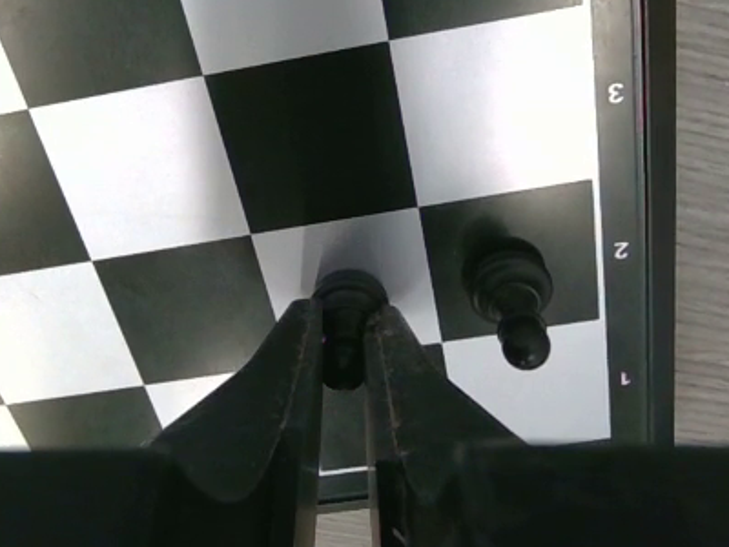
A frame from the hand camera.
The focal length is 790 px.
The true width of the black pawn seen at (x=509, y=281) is 1.3 cm.
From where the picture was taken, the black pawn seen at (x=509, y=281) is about 14.4 cm away.
